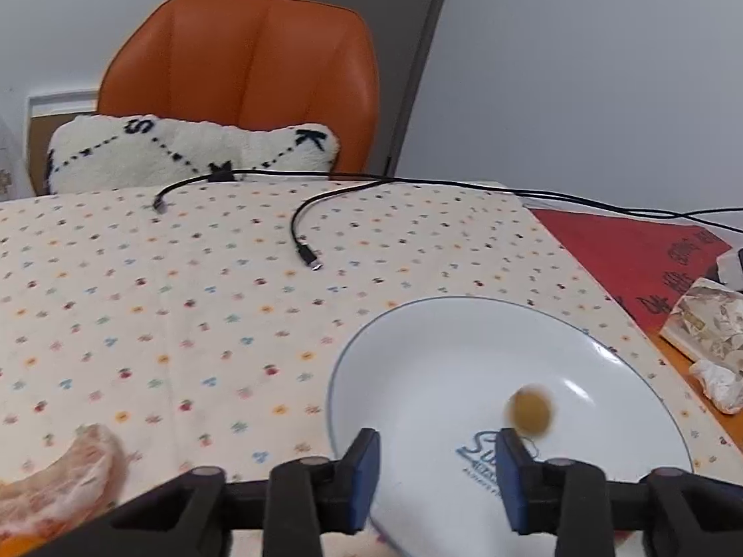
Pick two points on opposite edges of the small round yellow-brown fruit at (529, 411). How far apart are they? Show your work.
Real size ≈ 2.7 cm
Edges: (508, 406), (553, 418)
Apparent size = √((553 - 508)² + (418 - 406)²) = 47 px
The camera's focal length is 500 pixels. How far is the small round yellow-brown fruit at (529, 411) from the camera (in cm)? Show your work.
Distance = focal length · real size / apparent size = 500 · 2.7 / 47 = 28.7 cm
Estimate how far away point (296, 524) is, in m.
0.08
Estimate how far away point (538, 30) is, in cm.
111.8
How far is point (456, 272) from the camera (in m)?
0.41
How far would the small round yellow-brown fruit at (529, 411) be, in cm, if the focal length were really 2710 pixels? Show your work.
Distance = focal length · real size / apparent size = 2710 · 2.7 / 47 = 155.7 cm
